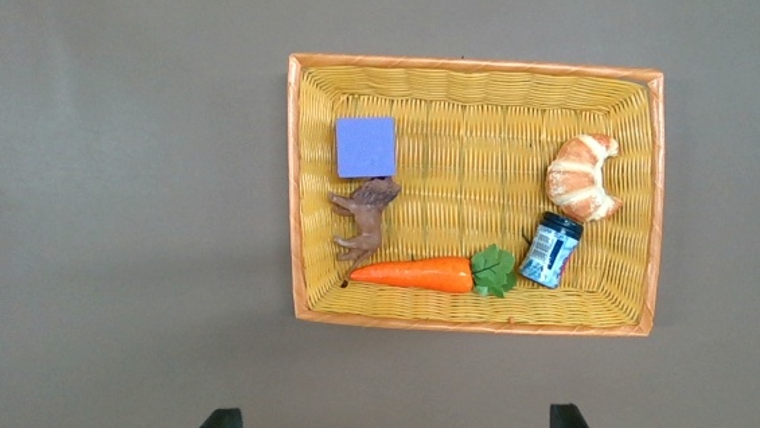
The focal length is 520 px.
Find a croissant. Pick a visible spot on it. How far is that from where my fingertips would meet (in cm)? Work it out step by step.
Where the fingertips would meet: pixel (399, 413), depth ≈ 16.4 cm
Croissant: pixel (575, 181), depth ≈ 56.2 cm
Ahead = object depth − fingertip depth = 56.2 − 16.4 = 39.8 cm
Right of the fingertips ≈ 16.3 cm
Down from the fingertips ≈ -10.6 cm
Total distance = √(ahead² + right² + down²) = √(39.8² + 16.3² + (-10.6)²) = 44.3 cm
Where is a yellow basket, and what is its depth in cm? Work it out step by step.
Pixel: (482, 128)
Edge pixels: (289, 188), (662, 203)
Span in the image = √((662 − 289)² + (203 − 188)²) = 373 px
True span ≈ 39.5 cm
Distance from the camera = focal length × true span ÷ span in the image = 520 × 39.5 ÷ 373 = 55.1 cm
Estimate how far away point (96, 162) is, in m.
0.61
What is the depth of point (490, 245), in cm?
58.5
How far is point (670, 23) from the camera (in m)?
0.59
